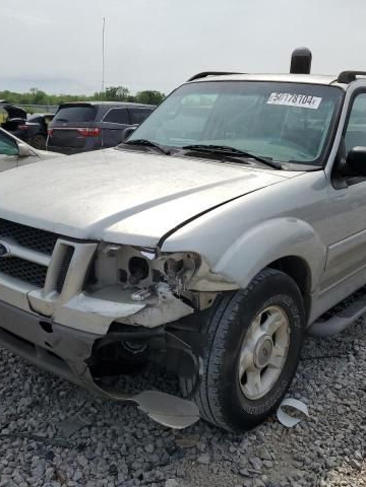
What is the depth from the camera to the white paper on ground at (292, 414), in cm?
291.0
